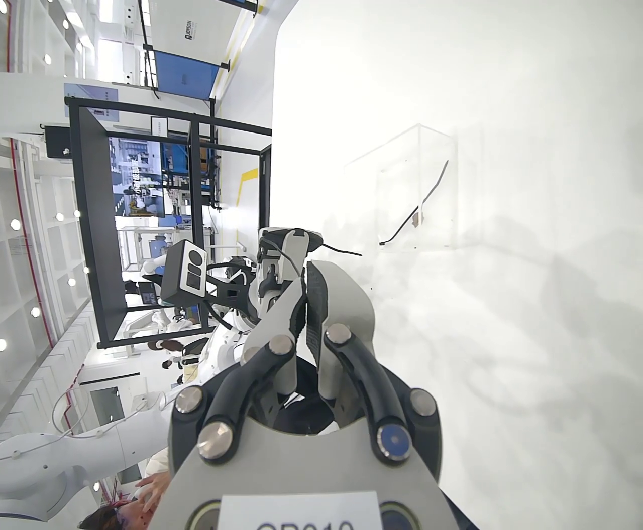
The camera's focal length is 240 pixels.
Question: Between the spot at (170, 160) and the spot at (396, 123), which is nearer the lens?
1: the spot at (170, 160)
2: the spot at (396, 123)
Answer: 2

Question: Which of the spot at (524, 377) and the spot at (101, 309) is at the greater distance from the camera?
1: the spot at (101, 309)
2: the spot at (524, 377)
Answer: 1

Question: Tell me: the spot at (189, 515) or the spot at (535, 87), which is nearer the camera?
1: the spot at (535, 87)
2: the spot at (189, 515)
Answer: 2

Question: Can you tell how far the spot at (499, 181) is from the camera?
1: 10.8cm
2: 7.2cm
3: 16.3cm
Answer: 3

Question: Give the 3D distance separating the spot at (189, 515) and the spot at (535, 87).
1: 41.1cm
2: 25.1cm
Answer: 2

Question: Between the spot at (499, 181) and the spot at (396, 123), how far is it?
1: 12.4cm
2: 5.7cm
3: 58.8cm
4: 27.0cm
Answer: 1

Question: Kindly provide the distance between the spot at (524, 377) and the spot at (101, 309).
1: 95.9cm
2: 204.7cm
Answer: 1

